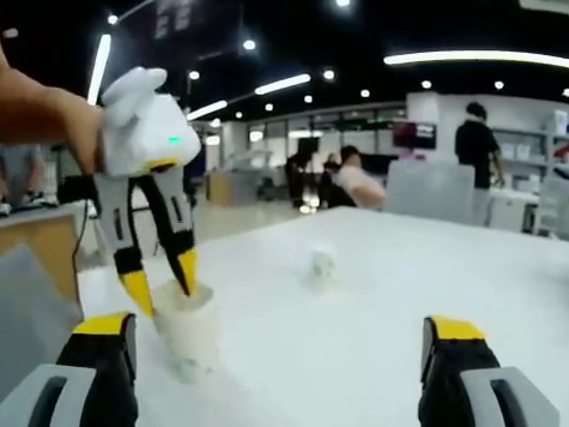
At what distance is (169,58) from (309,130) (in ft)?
18.082

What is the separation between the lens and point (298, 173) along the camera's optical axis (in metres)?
5.327

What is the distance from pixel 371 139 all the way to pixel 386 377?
18.968 ft

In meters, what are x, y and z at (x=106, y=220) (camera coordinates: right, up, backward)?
(-0.147, -0.006, -0.172)

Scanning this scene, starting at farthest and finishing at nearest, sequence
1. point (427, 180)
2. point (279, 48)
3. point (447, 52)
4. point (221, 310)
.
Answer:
point (279, 48) → point (447, 52) → point (427, 180) → point (221, 310)

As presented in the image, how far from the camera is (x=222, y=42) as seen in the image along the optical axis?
1.766 feet

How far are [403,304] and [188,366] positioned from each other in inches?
13.99

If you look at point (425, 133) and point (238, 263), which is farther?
point (425, 133)

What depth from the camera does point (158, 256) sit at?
61.8cm

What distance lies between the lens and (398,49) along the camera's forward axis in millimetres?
3002

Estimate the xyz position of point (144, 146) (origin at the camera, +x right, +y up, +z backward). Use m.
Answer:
(-0.092, 0.044, -0.145)

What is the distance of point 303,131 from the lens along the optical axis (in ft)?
19.063

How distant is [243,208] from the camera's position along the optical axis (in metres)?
5.292

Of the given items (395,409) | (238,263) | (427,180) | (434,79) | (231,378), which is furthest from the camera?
(434,79)

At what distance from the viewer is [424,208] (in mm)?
1052

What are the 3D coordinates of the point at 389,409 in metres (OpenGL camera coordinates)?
(0.112, -0.204, -0.188)

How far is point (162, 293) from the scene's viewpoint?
231mm

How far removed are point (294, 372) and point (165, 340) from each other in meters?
0.152

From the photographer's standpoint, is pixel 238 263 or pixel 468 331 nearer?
pixel 468 331

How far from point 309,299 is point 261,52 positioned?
4.183m

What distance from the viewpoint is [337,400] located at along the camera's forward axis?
0.702 feet

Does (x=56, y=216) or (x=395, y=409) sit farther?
(x=56, y=216)

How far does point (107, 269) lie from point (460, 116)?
18.046 ft
